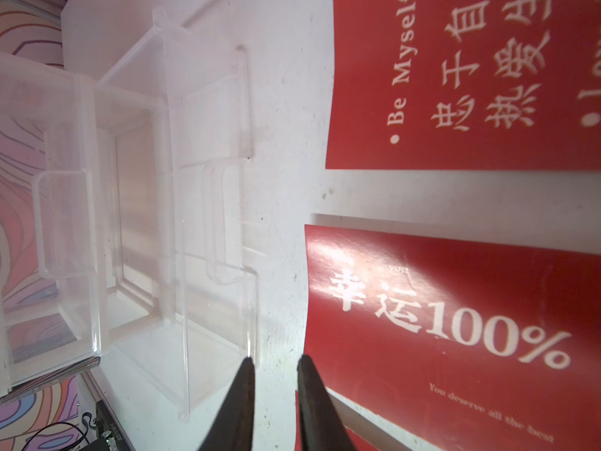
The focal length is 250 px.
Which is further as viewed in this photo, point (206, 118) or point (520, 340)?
point (206, 118)

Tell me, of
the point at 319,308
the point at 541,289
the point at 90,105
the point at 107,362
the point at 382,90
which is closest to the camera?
the point at 541,289

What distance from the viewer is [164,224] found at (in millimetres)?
273

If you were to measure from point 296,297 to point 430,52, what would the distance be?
145 millimetres

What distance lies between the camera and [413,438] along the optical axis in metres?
0.138

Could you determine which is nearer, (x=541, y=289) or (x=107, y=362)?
(x=541, y=289)

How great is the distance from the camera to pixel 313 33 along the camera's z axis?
152 millimetres

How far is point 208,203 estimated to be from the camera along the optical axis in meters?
0.224

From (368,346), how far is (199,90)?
23.1 cm

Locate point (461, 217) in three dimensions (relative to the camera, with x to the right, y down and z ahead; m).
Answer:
(0.070, -0.003, 0.119)

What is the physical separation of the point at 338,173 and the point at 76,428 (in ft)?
2.977

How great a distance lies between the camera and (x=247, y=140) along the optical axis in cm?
18.9

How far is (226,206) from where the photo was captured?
0.210m

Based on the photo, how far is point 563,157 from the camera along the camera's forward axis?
99mm

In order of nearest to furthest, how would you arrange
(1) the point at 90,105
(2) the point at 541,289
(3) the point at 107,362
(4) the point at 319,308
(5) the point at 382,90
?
(2) the point at 541,289 → (5) the point at 382,90 → (4) the point at 319,308 → (1) the point at 90,105 → (3) the point at 107,362

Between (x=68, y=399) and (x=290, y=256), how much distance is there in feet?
2.737

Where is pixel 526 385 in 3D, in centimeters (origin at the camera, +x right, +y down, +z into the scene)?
(9.0, 6.0, 11.1)

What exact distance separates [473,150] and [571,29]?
43 mm

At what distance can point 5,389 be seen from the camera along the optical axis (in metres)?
0.168

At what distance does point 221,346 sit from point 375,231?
0.577ft

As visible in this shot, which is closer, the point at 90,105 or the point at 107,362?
the point at 90,105

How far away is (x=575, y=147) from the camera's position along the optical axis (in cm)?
9.8

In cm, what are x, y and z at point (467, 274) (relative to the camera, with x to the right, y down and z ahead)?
(7.2, 2.0, 11.8)
